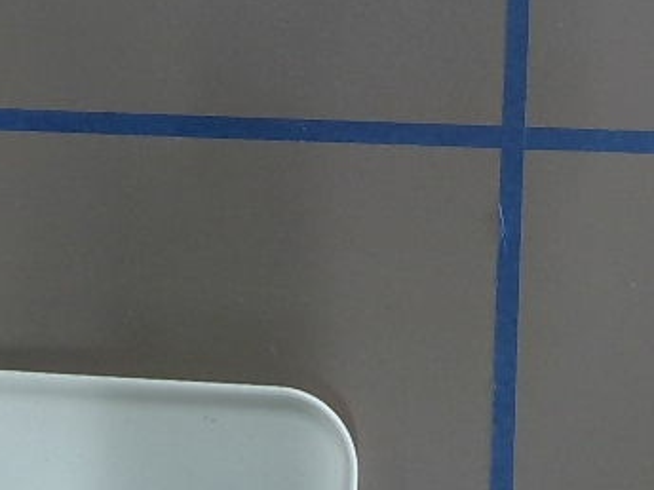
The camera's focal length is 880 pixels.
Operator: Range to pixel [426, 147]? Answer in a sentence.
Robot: The z-distance from the camera to pixel [426, 147] is 15.2 inches.
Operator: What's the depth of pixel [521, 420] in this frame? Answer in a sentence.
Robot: Looking through the camera, pixel [521, 420] is about 15.1 inches away.
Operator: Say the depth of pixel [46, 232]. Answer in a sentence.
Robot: Looking through the camera, pixel [46, 232] is about 15.5 inches away.
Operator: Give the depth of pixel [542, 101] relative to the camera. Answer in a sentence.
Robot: The distance from the camera to pixel [542, 101] is 15.1 inches.
